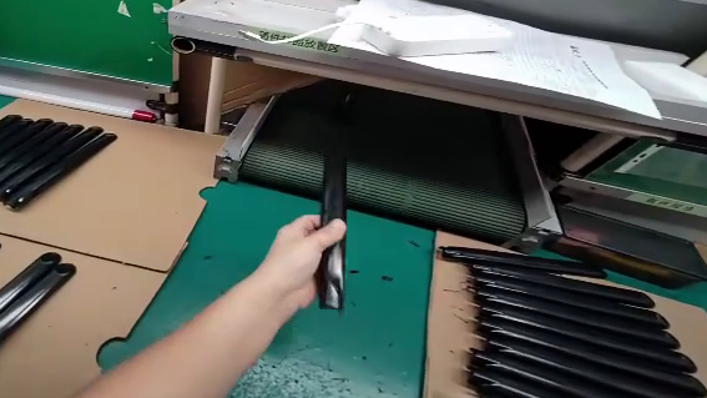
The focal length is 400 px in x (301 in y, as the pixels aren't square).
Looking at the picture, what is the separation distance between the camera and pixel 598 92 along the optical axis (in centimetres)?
42.4

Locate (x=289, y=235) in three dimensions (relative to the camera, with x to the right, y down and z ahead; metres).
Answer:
(-0.068, 0.048, 0.422)

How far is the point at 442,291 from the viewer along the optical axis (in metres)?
0.64

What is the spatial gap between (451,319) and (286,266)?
1.008ft

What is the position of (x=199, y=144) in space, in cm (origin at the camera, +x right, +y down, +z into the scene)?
(-28.1, -12.8, 68.7)

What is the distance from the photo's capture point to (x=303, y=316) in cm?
53.5

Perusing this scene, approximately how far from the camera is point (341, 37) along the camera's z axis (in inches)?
15.27

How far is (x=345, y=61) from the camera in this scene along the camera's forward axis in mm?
407

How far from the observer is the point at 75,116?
65.1cm

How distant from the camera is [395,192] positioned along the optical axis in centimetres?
65.7

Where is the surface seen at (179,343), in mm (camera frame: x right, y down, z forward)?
(-138, 151, 321)

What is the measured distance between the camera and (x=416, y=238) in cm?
69.0

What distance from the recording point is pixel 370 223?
0.68 m
